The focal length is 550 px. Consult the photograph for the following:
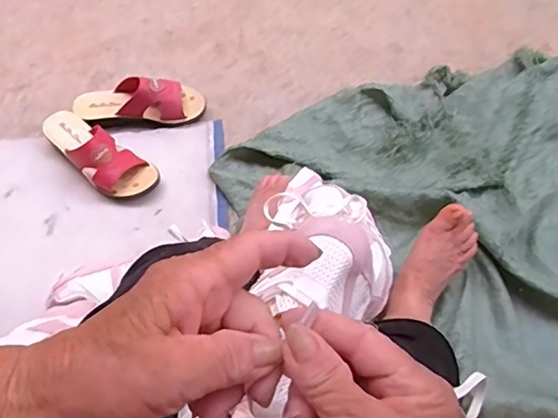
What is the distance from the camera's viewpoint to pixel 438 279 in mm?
771

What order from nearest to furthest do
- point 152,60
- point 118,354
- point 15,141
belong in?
point 118,354 → point 15,141 → point 152,60

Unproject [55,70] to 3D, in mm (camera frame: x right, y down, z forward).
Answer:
(-430, -267, 1052)

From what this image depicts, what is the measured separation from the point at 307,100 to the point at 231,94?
14.5 centimetres

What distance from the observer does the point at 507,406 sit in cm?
72.1

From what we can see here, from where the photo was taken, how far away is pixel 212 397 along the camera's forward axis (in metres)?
0.25

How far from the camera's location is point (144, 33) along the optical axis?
3.610 ft

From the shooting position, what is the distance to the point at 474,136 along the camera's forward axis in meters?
0.95

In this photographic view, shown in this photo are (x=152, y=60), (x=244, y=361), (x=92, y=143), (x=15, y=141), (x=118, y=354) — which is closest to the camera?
(x=118, y=354)

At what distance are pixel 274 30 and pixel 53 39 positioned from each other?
44.2 centimetres

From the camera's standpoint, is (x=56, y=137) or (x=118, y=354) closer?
(x=118, y=354)

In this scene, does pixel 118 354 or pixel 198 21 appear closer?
pixel 118 354

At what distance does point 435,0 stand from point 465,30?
10.7cm

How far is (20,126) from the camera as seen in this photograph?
1.00 meters

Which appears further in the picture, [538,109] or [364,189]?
[538,109]

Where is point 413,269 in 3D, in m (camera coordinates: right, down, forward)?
(0.185, 0.083, 0.754)

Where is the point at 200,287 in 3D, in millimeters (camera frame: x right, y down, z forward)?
(-33, 33, 232)

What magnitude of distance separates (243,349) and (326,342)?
1.49 inches

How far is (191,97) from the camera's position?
3.294 feet

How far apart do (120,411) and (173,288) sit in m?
0.05

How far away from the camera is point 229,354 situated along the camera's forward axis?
231 mm

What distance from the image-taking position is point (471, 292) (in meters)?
0.83

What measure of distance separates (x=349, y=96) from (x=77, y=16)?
600mm
